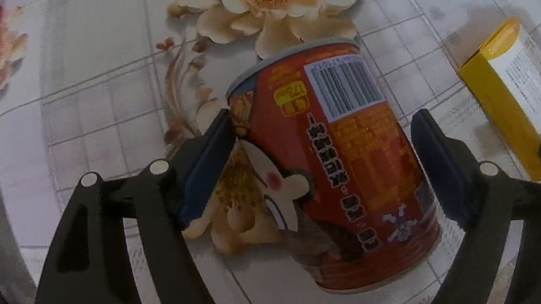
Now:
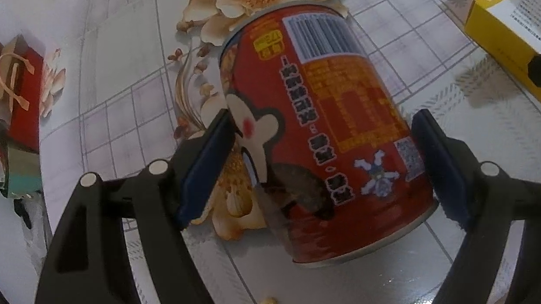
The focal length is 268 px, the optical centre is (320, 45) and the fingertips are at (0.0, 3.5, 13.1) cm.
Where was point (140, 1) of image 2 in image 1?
out of view
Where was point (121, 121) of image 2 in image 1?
[97, 113]
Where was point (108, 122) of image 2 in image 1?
[80, 112]
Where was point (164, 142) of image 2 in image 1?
[152, 147]
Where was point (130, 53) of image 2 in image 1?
[109, 30]
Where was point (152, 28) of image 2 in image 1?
[138, 5]
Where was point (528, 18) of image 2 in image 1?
[518, 75]
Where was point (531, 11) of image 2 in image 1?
[520, 69]
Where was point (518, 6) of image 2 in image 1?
[512, 63]
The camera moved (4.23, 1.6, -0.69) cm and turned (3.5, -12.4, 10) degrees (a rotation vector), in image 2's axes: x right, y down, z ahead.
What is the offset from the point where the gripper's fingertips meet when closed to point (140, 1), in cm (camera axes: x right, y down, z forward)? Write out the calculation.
Same point in image 1: out of view, so can't triangulate
Depth by eye ≈ 20.7 cm
Right of the camera ≈ -16.9 cm
Down from the camera ≈ -4.1 cm
From the fingertips = (right, down, depth) - fingertips = (-16.9, -4.1, 20.7) - (0.0, 3.5, 13.1) = (-16.9, -7.6, 7.6) cm
Would closing now pinch that exact spot? no
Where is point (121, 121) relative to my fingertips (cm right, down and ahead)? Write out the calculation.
Same point in image 1: (97, 113)
Lens distortion: large, but it mostly cancels out here
Corrected for the turn = (97, 113) rotated by (-3.5, 12.4, -10) degrees = (192, 149)
Disparity in x = 192 - 121 = 71 px
Pixels from centre = 192 - 320 = -128 px
Depth = (focal length · move right - pixels from centre · move ahead) / disparity = (268 · 4.23 - (-128) · (-0.69)) / 71 = (1133.64 - 88.32) / 71 = 1045.32 / 71 = 14.7 cm
Right of the camera ≈ -14.2 cm
Down from the camera ≈ 5.4 cm
From the fingertips = (right, down, depth) - fingertips = (-14.2, 5.4, 14.7) - (0.0, 3.5, 13.1) = (-14.2, 1.9, 1.6) cm
Would closing now pinch that exact spot? no
